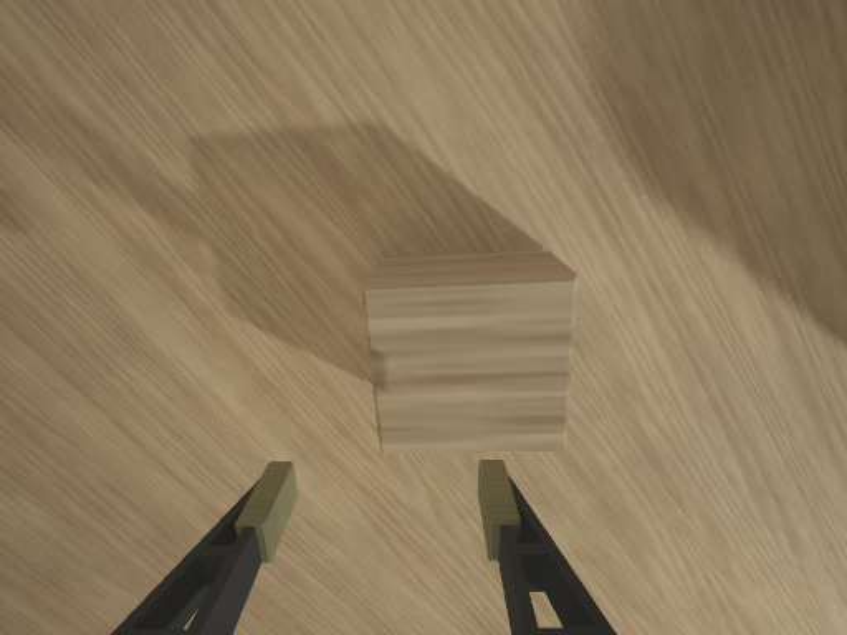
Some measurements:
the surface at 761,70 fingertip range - 5.6 in.
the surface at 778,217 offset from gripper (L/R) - Right 4.4 in.
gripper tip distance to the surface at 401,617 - 5.4 in.
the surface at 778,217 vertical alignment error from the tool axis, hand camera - Up 2.2 in.
